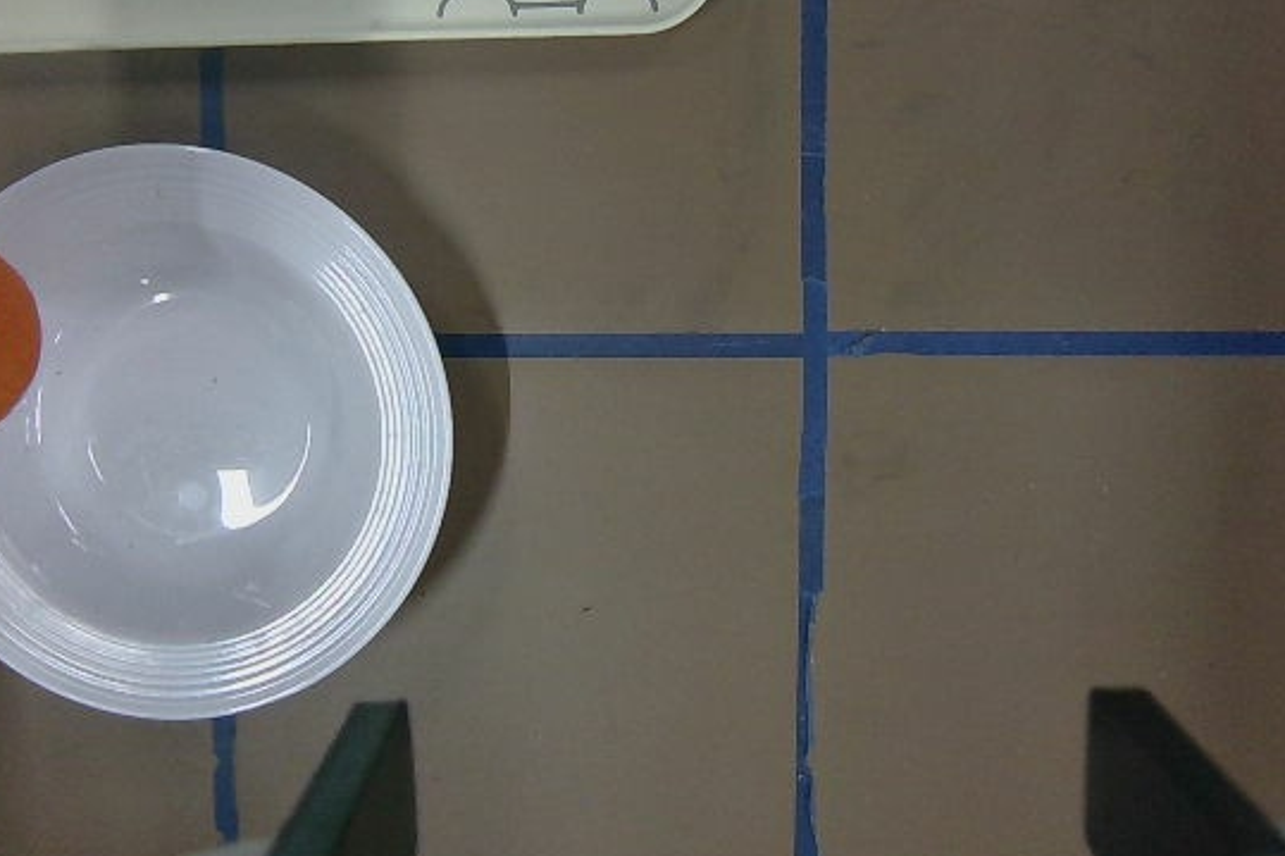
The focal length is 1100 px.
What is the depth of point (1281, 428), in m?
0.45
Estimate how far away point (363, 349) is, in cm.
42.1
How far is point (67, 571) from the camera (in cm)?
43.8
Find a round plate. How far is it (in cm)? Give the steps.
Pixel: (203, 509)
Edges: (103, 706), (263, 166)
Size in the image = √((263 − 103)² + (706 − 166)²) = 563 px
Physical size ≈ 22.3 cm
Depth = focal length × physical size ÷ size in the image = 1100 × 22.3 ÷ 563 = 43.6 cm
